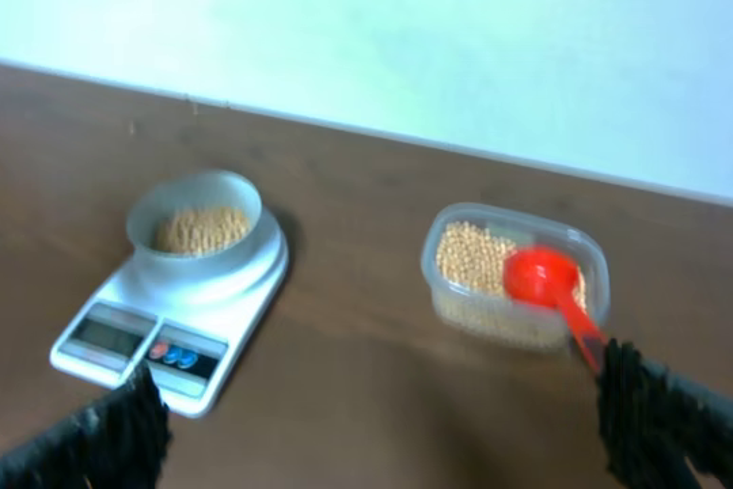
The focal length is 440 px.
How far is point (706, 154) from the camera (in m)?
0.545
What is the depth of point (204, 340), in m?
0.378
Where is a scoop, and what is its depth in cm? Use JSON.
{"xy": [542, 273], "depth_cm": 38.7}
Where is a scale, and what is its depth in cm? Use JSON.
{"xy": [164, 321], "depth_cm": 39.0}
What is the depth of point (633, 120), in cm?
54.5
